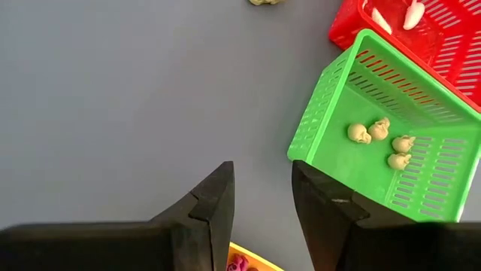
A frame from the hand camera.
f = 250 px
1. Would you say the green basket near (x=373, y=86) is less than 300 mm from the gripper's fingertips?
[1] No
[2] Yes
[2] Yes
